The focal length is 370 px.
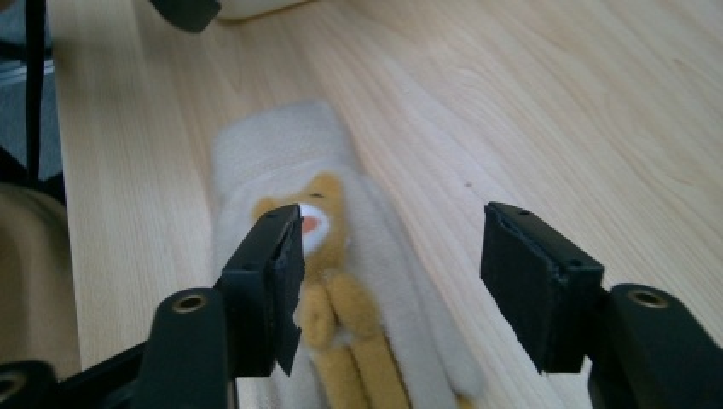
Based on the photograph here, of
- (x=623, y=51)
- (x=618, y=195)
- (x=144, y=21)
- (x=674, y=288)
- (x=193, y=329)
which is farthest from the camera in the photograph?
(x=144, y=21)

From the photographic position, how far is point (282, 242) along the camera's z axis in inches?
3.29

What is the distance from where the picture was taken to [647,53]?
0.266 m

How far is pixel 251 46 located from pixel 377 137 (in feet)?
0.416

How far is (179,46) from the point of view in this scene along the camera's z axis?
284 mm

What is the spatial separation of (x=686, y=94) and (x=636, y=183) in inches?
3.39

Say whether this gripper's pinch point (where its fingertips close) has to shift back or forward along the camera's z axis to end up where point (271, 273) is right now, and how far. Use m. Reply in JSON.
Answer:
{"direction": "back", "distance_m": 0.039}

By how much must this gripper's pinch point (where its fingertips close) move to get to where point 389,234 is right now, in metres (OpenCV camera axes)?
(0.005, 0.008, 0.069)

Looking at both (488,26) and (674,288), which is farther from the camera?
(488,26)

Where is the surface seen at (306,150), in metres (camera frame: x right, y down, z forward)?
(-0.028, -0.028, 0.192)

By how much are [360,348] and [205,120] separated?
18.7 centimetres

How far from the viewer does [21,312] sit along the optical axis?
0.684ft

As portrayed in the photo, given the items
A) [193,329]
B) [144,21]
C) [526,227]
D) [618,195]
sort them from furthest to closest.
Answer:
1. [144,21]
2. [618,195]
3. [526,227]
4. [193,329]

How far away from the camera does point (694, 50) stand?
26.6cm

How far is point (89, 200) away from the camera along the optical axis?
23.1 cm

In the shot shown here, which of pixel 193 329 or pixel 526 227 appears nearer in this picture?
pixel 193 329

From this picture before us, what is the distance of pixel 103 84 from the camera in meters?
0.271

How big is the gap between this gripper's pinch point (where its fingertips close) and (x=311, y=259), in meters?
0.053

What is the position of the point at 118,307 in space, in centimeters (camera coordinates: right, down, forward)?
(-13.3, 5.7, 20.2)

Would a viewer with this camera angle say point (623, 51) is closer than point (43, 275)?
No

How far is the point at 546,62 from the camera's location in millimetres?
266

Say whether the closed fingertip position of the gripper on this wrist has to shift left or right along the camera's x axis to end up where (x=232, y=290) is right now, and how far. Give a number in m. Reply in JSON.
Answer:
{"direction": "left", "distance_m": 0.032}

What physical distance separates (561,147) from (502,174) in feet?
0.149

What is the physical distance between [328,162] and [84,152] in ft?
0.585

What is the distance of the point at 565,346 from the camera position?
0.232 ft

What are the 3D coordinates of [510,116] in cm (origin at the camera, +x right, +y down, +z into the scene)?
(10.0, -5.8, 24.6)

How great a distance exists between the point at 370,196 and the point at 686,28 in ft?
0.931
